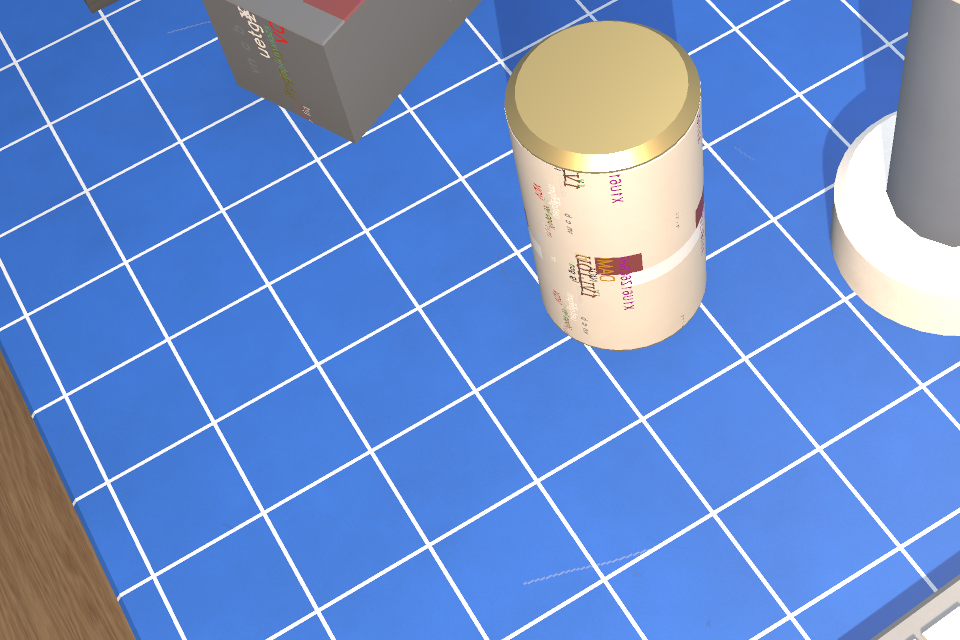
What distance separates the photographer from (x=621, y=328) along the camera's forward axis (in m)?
0.579

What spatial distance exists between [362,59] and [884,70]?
0.222 meters

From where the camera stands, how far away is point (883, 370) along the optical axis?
0.577 m

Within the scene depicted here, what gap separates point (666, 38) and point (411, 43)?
7.12 inches

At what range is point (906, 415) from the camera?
1.857 feet

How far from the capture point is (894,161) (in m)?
0.556

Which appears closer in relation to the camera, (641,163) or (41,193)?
(641,163)

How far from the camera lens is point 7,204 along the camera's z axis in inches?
26.85

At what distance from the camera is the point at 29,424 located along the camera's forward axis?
1.603 metres

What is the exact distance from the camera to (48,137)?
70.0cm

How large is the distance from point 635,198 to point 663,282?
57 mm

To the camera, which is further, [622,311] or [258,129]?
[258,129]

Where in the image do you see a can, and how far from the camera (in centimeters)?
(612, 180), 50.1 centimeters

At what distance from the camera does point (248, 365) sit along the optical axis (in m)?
0.619

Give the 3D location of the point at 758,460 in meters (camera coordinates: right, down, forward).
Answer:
(0.103, 0.052, 0.565)

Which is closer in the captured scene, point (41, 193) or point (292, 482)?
point (292, 482)

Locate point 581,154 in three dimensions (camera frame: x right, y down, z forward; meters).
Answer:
(0.033, -0.054, 0.497)

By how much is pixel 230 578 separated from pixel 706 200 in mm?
244
